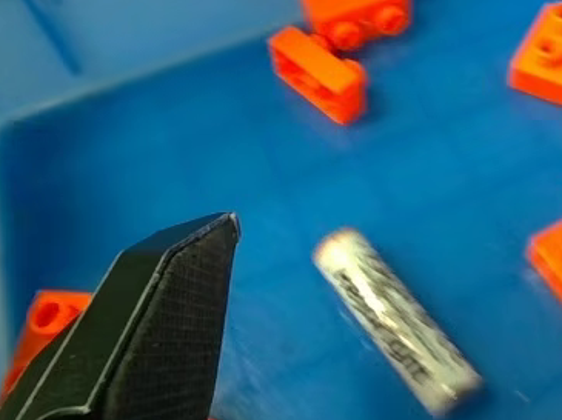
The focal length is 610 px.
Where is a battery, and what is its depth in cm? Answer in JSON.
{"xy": [422, 354], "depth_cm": 13.6}
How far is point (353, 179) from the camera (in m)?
0.176
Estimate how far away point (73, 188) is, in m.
0.182
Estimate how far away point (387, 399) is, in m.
0.142
